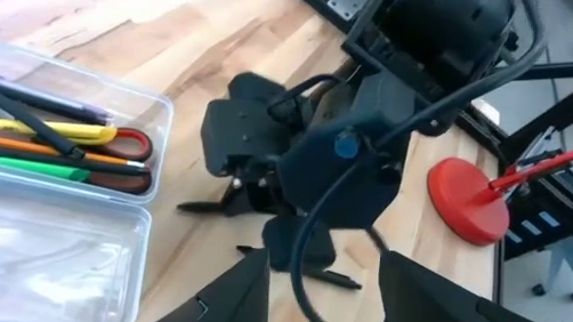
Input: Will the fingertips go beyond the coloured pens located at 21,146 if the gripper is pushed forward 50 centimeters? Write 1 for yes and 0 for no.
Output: 1
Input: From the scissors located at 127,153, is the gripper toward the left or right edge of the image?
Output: Right
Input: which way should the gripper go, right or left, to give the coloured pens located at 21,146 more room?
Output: Right
